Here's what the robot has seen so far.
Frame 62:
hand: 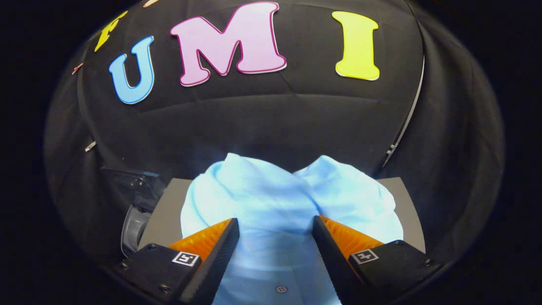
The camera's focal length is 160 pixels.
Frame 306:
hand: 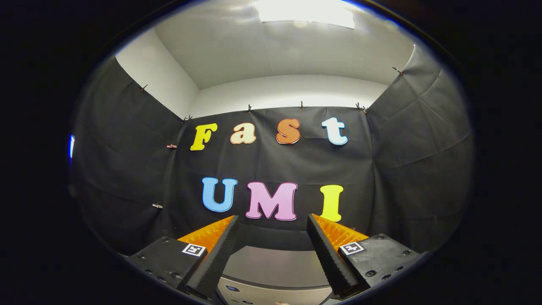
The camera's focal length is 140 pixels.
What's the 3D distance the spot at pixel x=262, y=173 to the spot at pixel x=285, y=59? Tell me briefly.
Somewhere around 199.4 centimetres.
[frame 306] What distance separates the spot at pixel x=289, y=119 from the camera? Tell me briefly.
Looks like 103.7 centimetres.
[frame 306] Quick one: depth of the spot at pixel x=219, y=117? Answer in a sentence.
I'd say 120.0 centimetres.
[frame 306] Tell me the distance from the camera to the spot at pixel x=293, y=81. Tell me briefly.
About 178.3 centimetres.
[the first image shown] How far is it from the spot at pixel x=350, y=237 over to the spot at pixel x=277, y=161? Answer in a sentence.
It comes to 57.3 centimetres.
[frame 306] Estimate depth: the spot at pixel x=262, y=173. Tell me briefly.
88.2 centimetres from the camera.
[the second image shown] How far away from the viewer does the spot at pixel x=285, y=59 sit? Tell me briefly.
160.2 centimetres from the camera.
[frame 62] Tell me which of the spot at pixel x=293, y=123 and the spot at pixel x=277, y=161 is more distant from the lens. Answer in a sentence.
I think the spot at pixel x=277, y=161.
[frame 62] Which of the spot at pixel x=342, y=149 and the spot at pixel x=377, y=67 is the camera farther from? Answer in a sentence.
The more distant is the spot at pixel x=342, y=149.
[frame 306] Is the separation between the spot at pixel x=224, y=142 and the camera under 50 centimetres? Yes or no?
no
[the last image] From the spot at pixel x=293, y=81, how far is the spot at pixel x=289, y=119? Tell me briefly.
About 124.6 centimetres.
